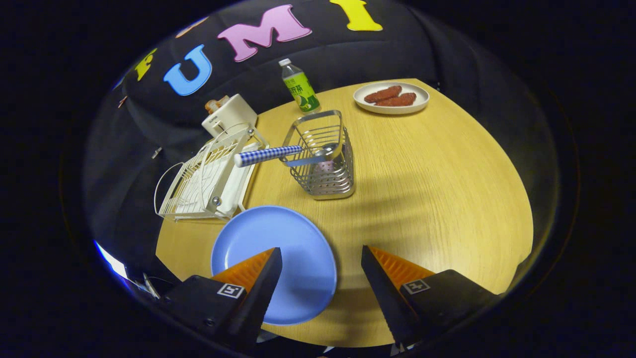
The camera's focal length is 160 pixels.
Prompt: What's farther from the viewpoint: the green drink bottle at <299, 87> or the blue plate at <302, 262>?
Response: green drink bottle

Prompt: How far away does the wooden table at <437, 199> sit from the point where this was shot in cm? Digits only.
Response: 17.2

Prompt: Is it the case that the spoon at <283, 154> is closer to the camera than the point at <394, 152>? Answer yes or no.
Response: yes

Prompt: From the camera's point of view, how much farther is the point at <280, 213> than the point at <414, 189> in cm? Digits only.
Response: 4.0

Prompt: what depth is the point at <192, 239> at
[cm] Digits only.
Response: 32.0

